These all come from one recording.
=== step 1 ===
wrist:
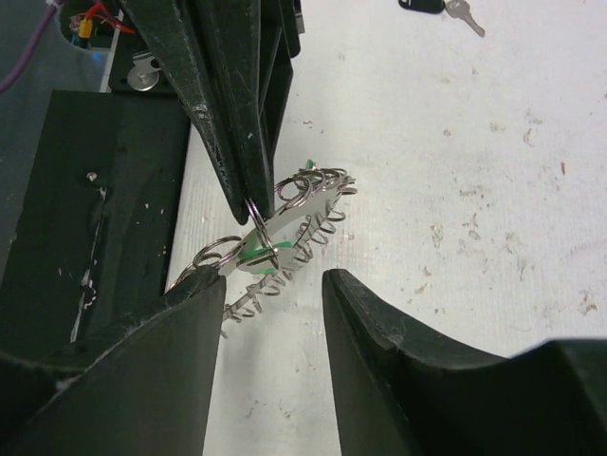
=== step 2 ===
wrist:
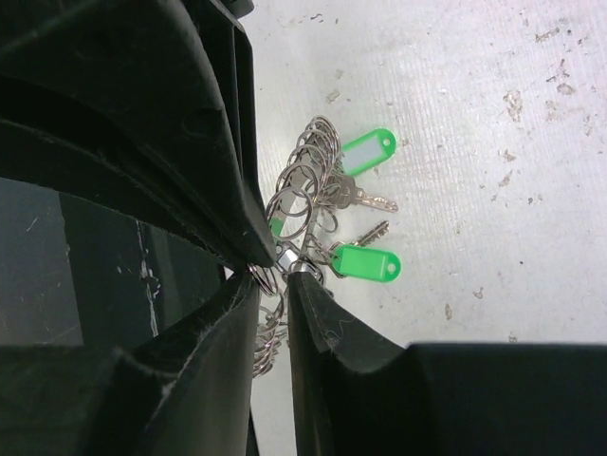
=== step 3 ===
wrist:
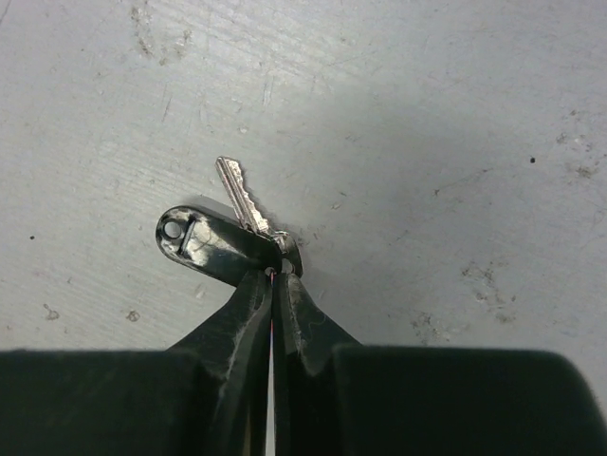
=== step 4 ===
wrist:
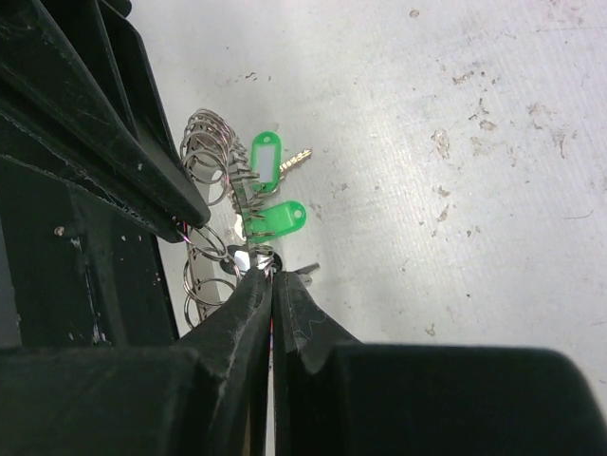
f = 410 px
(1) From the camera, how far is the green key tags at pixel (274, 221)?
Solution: roughly 30.5 centimeters
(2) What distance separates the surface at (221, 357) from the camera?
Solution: roughly 7.1 centimeters
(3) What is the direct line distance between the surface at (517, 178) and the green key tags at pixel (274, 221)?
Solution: roughly 17.0 centimeters
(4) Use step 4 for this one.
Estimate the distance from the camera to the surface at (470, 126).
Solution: roughly 29.4 centimeters
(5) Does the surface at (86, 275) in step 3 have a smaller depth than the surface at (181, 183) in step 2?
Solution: no
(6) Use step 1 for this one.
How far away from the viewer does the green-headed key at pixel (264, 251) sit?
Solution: roughly 17.0 centimeters
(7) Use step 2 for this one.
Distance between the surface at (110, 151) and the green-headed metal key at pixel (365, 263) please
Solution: roughly 23.2 centimeters
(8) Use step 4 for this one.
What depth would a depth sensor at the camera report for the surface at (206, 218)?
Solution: roughly 14.0 centimeters
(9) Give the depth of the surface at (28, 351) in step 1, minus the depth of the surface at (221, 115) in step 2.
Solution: 23.0 centimeters
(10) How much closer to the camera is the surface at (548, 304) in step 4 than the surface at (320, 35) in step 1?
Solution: 14.3 centimeters
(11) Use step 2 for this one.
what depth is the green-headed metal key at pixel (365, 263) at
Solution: roughly 29.5 centimeters
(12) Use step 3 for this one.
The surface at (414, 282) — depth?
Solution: roughly 16.1 centimeters
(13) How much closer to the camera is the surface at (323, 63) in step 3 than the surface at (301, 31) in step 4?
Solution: 17.7 centimeters
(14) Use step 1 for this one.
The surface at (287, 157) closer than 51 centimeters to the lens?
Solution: yes
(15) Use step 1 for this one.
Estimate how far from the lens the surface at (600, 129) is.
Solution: roughly 40.3 centimeters
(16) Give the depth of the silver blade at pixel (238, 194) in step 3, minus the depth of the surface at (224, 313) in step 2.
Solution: 5.8 centimeters
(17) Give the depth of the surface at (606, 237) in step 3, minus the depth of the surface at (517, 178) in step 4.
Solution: -13.2 centimeters
